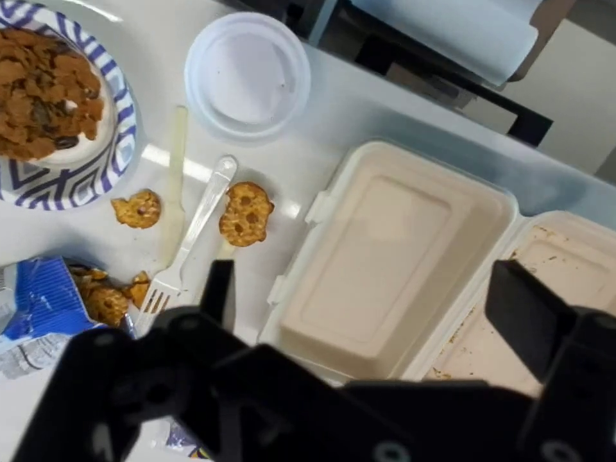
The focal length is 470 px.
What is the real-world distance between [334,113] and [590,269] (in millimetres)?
270

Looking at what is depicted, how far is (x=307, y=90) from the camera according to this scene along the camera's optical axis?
0.350 m

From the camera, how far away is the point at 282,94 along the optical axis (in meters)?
0.358

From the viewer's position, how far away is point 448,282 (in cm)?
42.3

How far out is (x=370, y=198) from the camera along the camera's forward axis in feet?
1.328

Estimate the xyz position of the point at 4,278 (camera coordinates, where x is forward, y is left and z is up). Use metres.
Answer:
(0.405, 0.274, -0.043)

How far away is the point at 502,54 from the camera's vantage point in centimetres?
63.4

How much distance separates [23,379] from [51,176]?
0.804ft

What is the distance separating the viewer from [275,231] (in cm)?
41.7

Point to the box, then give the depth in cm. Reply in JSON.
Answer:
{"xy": [376, 276], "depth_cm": 43.8}

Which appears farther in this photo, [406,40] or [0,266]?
[406,40]

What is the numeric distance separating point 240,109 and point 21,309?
0.258 m

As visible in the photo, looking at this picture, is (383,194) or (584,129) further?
(584,129)

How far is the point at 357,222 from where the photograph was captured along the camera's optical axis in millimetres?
415

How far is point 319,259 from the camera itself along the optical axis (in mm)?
429

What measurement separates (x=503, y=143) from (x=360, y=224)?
13.0 cm

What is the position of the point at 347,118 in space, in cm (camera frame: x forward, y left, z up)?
(37.7, -3.1, 9.0)

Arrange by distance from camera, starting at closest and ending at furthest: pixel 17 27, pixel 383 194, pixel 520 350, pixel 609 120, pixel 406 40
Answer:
pixel 520 350 → pixel 17 27 → pixel 383 194 → pixel 406 40 → pixel 609 120
